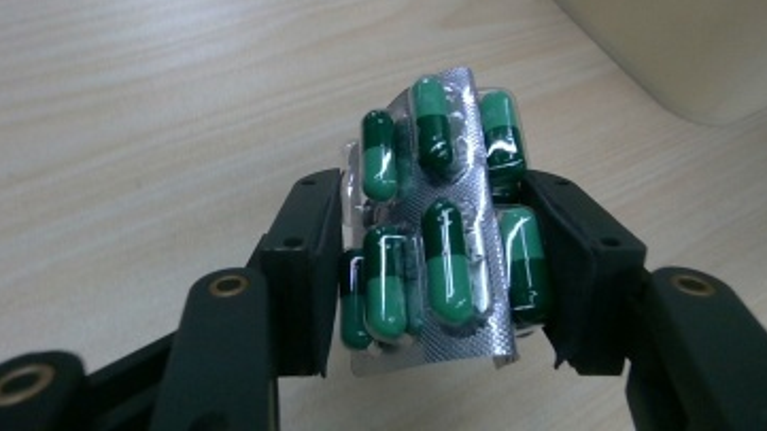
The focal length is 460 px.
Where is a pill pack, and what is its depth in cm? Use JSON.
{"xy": [442, 240], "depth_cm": 8.3}
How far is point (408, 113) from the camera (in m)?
0.10
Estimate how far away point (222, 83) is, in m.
0.18
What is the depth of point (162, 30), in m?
0.19
